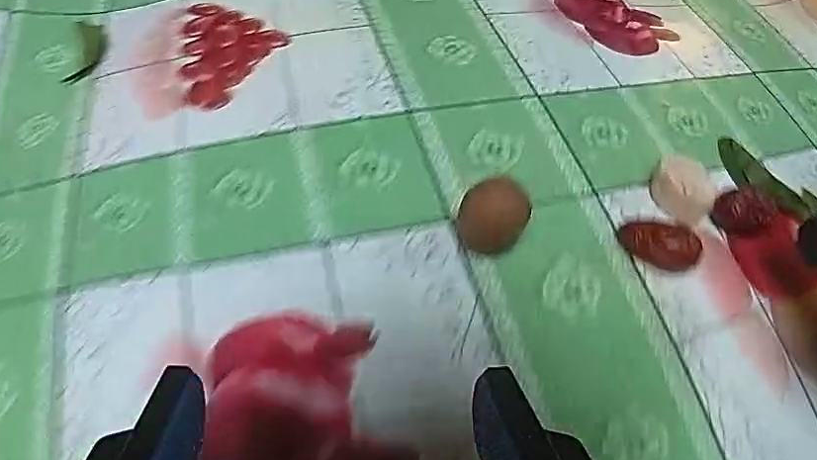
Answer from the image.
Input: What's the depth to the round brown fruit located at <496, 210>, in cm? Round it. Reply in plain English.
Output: The depth is 19 cm.
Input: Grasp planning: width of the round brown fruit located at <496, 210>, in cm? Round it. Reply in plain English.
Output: About 2 cm across.
